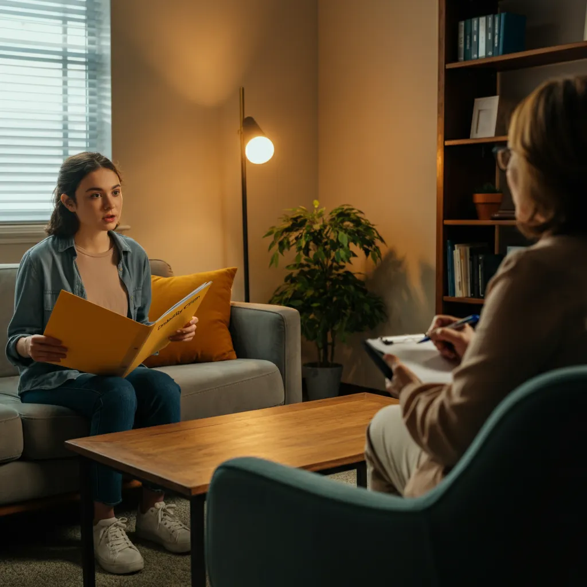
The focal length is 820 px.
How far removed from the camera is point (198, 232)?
4.14m

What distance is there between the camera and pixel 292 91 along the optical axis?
452 centimetres

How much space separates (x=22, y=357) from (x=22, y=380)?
5.1 inches

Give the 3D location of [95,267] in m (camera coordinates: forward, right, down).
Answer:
(2.56, -0.62, -0.08)

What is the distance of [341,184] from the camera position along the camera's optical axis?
4.55 m

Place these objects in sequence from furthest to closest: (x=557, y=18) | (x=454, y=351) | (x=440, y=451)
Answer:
(x=557, y=18) > (x=454, y=351) > (x=440, y=451)

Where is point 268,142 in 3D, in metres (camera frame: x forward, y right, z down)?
(3.85, -0.12, -0.71)

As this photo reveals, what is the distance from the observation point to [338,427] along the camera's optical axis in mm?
2006

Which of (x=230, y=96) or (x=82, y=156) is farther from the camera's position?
(x=230, y=96)

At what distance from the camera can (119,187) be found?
2.57m

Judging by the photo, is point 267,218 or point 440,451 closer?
point 440,451

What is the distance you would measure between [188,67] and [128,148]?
21.7 inches

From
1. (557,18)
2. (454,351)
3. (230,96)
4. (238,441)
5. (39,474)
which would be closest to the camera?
(454,351)

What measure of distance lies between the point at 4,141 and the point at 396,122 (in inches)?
75.3

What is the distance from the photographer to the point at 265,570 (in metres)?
1.14

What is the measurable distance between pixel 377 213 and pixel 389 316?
0.55m

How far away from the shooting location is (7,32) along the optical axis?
11.6ft

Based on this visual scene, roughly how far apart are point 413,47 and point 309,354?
5.66 ft

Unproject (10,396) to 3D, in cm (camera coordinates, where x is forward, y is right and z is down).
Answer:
(256, -88, 32)

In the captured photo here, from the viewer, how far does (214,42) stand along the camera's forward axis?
416cm

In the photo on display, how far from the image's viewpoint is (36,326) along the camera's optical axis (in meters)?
2.39

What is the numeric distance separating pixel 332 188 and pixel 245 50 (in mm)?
890

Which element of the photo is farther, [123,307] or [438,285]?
[438,285]
